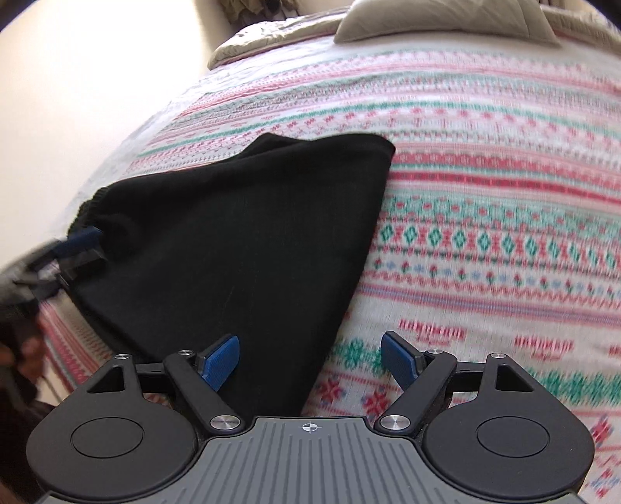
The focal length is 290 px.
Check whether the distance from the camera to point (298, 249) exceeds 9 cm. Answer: yes
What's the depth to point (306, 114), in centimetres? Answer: around 37.5 cm
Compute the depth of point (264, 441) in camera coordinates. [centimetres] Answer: around 5.2 cm
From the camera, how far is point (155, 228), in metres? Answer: around 0.276 m
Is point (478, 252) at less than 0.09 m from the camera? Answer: no
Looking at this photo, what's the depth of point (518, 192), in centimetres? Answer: around 18.7 cm
